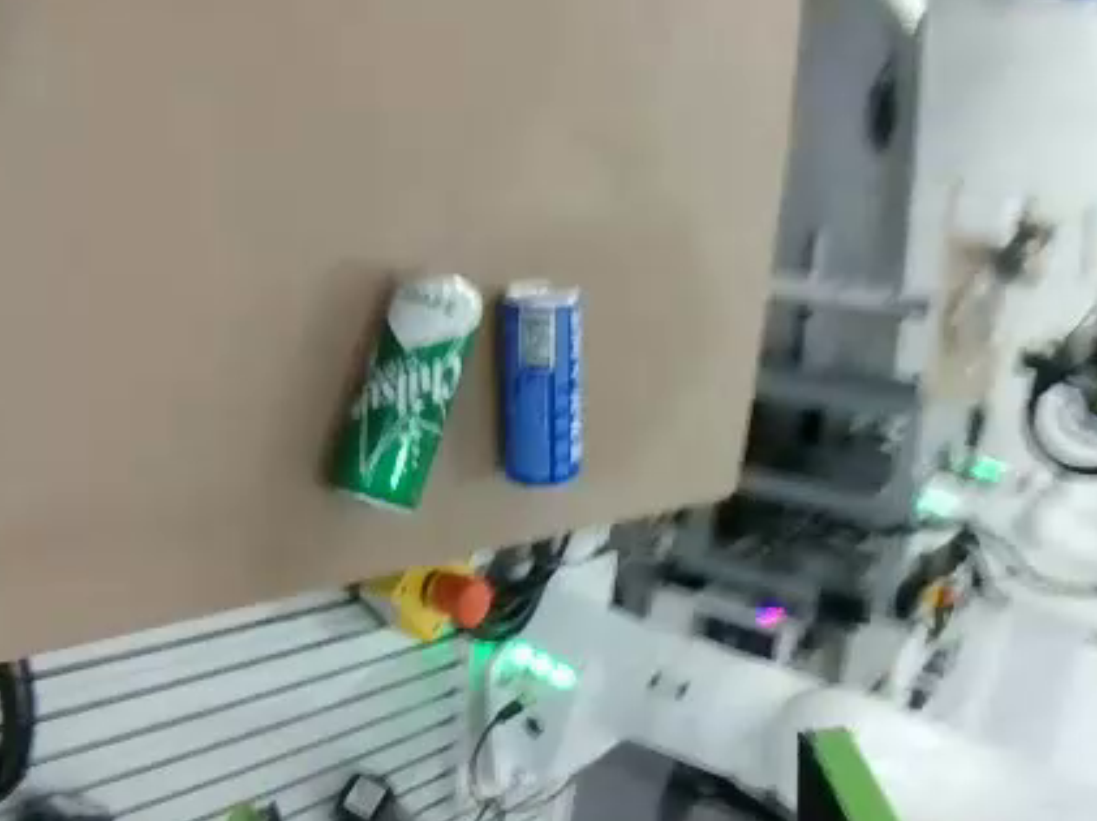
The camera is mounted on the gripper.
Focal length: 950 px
Q1. length the blue can at pixel 538,314 please
Measure in millimeters. Return JSON.
A1. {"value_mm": 134}

Q2. Checking: how far is the blue can at pixel 538,314 from my camera right now in millimeters? Return JSON.
A2. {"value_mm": 594}

Q3. how wide would u say the blue can at pixel 538,314 is
Measure in millimeters. Return JSON.
A3. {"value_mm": 52}

